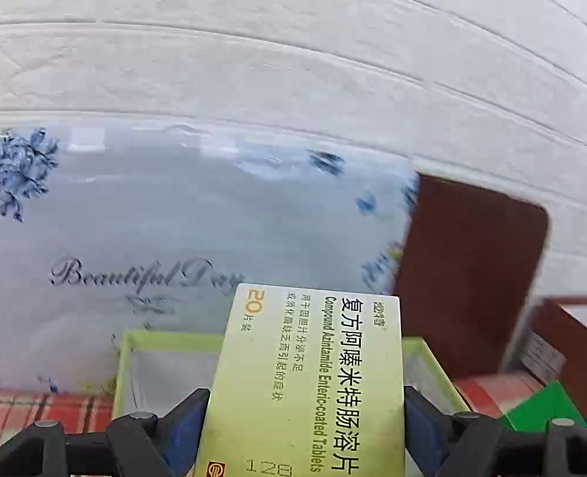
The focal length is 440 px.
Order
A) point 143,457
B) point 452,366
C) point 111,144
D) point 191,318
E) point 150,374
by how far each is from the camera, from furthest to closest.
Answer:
1. point 452,366
2. point 191,318
3. point 150,374
4. point 111,144
5. point 143,457

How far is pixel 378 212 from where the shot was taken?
0.397m

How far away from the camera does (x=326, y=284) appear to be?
1.344 ft

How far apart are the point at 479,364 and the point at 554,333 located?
116 mm

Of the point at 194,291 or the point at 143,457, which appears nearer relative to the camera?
the point at 143,457

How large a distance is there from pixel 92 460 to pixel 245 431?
0.178 ft

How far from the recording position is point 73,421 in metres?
0.339

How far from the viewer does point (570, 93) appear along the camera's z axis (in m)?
0.430

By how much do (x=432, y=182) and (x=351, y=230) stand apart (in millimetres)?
94

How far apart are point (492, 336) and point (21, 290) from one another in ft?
1.744

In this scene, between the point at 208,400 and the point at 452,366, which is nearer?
the point at 208,400

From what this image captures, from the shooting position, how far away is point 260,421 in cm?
12.7

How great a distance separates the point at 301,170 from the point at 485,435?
0.988 ft

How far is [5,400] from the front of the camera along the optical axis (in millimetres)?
337

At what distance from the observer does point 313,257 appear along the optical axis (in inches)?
15.57

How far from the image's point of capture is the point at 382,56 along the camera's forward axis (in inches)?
14.45

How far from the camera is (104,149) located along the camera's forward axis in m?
0.315

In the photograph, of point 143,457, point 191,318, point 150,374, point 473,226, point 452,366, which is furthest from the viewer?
point 452,366

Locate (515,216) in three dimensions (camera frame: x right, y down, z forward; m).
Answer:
(0.251, -0.030, 0.446)

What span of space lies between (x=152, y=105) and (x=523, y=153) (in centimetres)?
39.5

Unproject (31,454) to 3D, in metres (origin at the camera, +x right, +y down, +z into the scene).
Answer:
(-0.059, 0.045, 0.074)

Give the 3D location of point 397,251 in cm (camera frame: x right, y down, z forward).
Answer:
(10.2, 1.1, 41.8)

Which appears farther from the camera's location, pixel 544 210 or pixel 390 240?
pixel 544 210
